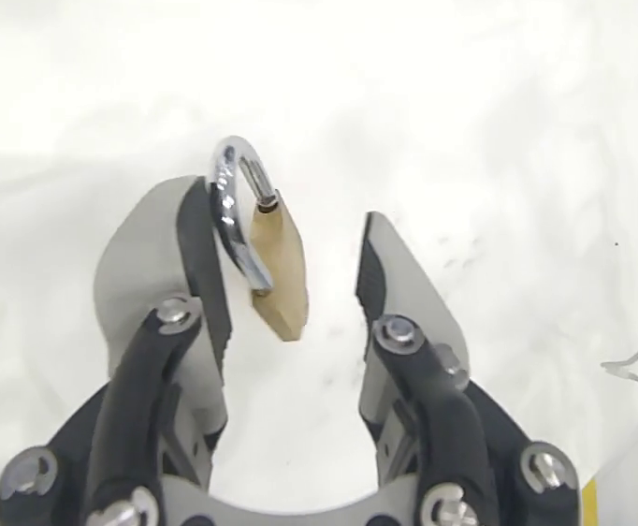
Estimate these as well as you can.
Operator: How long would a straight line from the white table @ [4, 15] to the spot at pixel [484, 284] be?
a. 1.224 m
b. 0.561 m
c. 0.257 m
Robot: c
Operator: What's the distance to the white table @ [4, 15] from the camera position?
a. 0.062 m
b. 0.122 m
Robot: b
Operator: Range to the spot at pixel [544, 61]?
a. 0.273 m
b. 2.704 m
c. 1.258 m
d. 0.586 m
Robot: a
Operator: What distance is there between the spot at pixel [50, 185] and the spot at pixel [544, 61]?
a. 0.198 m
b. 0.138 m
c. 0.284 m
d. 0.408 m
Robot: c
